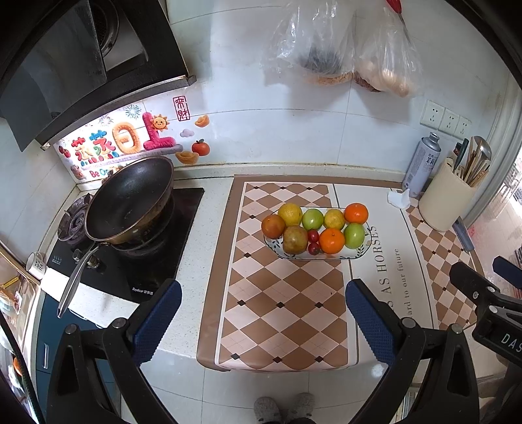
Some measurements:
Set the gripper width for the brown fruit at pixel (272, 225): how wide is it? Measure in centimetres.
5.4 cm.
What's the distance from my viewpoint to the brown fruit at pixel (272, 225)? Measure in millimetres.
449 mm.
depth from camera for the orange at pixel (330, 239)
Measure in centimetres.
43.4 cm.
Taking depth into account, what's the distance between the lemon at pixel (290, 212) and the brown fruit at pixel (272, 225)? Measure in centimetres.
6.0 cm.
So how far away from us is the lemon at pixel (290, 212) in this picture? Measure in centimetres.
47.5 cm.
